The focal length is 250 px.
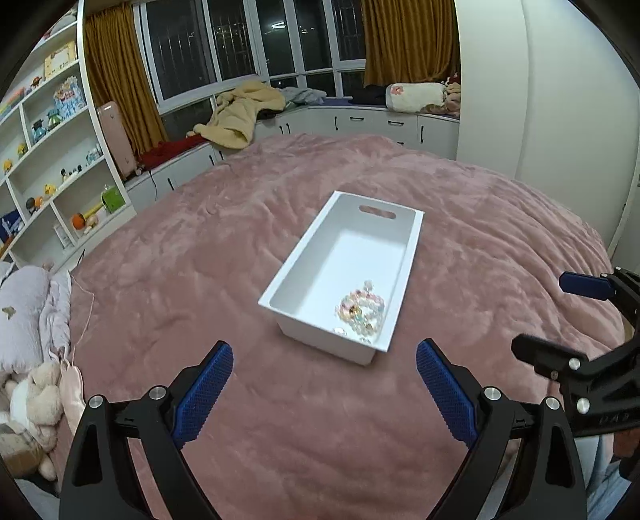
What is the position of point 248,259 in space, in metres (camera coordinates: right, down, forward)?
(-0.160, -0.033, 0.514)

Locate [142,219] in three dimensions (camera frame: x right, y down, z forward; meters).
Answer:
(-0.783, -0.241, 0.841)

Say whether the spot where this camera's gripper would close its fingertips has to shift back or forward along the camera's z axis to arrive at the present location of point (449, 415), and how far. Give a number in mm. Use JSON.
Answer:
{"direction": "back", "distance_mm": 54}

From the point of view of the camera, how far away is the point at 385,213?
47.4 cm

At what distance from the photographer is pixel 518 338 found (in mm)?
109

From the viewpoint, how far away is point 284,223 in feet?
1.889

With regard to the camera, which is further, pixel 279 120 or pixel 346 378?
pixel 279 120

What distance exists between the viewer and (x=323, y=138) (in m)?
1.031

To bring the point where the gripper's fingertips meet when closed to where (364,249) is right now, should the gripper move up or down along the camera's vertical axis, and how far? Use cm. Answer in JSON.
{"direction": "up", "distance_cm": 8.8}

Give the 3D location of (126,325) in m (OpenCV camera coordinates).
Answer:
(-0.434, 0.112, 0.409)

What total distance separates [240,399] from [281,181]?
0.606m

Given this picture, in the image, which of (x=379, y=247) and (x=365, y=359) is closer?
(x=365, y=359)

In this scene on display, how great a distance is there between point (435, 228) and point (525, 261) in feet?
0.798

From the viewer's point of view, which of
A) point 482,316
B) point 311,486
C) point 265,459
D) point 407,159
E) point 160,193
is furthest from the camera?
point 160,193

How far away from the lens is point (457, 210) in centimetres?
58.2

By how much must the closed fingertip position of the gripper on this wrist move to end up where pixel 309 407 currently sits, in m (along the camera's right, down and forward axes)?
(-0.019, 0.156, 0.190)

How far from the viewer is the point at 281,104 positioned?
5.783 ft

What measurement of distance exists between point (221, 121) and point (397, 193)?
1.797 m

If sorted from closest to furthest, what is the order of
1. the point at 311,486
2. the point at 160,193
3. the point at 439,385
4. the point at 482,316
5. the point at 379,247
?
the point at 439,385
the point at 311,486
the point at 482,316
the point at 379,247
the point at 160,193

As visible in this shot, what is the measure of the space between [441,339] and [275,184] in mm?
606

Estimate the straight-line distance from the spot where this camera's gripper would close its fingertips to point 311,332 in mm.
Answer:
210

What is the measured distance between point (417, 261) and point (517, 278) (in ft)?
0.758

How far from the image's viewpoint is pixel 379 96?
5.120ft

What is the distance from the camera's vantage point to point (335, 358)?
0.368m

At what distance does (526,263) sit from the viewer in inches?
16.44

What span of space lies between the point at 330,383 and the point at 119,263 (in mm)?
830

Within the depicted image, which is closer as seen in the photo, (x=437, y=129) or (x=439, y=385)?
(x=439, y=385)
